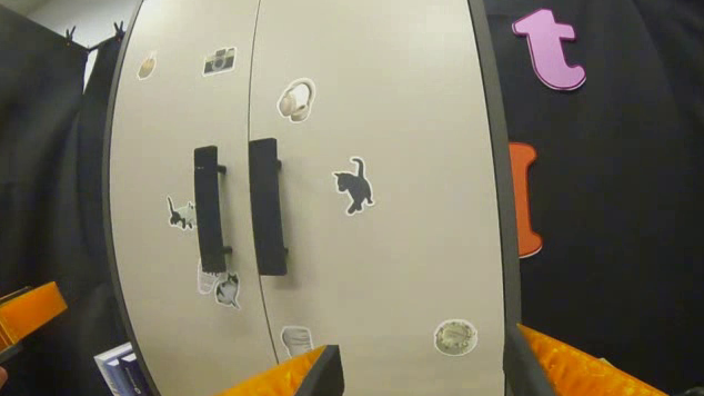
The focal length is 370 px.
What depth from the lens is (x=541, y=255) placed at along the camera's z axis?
79.5 cm

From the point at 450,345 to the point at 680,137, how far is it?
2.895ft

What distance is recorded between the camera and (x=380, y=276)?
1.151ft

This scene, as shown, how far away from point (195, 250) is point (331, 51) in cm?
30.8

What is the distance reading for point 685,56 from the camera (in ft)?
1.766

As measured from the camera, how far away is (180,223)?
1.354ft

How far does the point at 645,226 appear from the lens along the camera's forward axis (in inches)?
26.62

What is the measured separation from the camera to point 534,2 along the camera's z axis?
2.496ft

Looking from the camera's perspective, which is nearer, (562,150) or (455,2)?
(455,2)

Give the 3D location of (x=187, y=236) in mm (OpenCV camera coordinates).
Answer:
(-209, 54, 410)

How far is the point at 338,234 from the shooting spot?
1.182 ft

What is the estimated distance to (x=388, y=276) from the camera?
349mm

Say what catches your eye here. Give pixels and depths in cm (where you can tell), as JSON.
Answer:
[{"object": "cabinet", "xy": [364, 117], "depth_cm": 35.3}, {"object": "small box", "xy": [120, 375]}]

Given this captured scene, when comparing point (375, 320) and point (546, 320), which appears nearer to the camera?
point (375, 320)

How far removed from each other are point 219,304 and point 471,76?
1.349 ft

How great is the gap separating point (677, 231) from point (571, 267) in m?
0.329

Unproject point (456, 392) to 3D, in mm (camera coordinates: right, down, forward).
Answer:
(108, 251, 333)
